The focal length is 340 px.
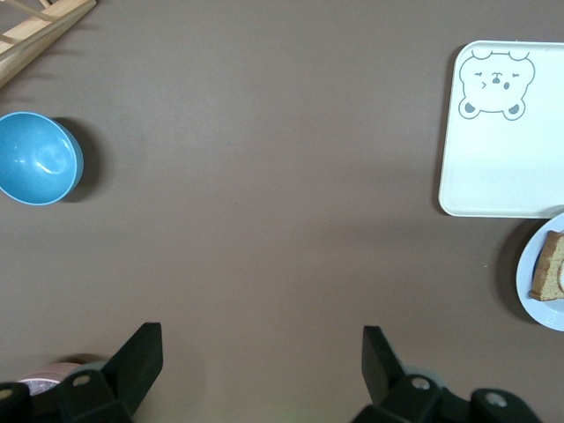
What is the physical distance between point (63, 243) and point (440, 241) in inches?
24.73

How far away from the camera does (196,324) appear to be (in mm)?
594

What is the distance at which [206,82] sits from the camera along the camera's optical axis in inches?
20.25

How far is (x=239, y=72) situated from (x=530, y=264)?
55.3 cm

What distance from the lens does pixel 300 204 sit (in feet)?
1.81

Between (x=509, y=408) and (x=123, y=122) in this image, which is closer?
(x=509, y=408)

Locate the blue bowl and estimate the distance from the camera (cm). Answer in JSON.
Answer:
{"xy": [36, 158], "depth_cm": 52.1}

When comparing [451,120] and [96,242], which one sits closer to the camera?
[451,120]

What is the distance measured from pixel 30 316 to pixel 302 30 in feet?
2.15

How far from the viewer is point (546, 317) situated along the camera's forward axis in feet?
1.86

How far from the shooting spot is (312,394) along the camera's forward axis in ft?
2.04

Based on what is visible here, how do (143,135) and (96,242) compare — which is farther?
(96,242)

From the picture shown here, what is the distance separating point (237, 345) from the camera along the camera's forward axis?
0.60 metres

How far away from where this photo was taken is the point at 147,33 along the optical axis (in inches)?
19.66

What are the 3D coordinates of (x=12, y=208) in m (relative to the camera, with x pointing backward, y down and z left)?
(-0.550, -0.011, 0.443)

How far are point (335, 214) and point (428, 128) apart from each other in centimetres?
19.8

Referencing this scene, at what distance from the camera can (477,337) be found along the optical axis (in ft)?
1.98

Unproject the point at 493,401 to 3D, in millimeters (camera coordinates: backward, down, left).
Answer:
(-95, 52, -58)
